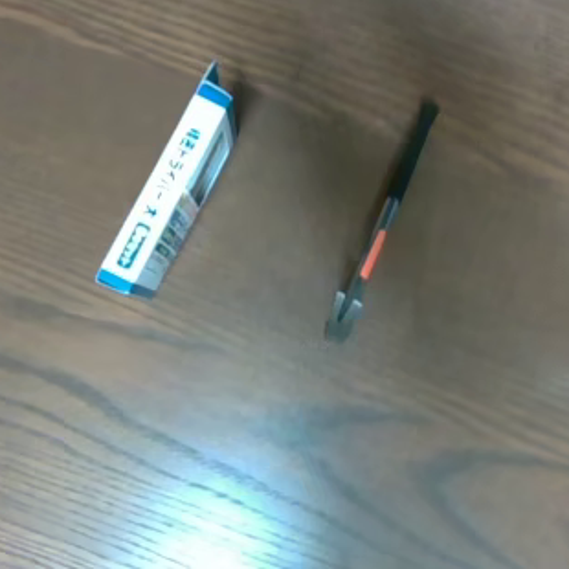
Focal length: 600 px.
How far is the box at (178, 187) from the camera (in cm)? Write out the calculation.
Actual size ≈ 13.3 cm
Edges: (121, 292), (229, 94)
Size in the image = √((229 − 121)² + (292 − 94)²) = 226 px
Depth = focal length × actual size ÷ size in the image = 600 × 13.3 ÷ 226 = 35.3 cm
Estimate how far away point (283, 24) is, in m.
0.453
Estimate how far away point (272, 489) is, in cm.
38.9
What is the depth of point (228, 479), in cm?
39.0
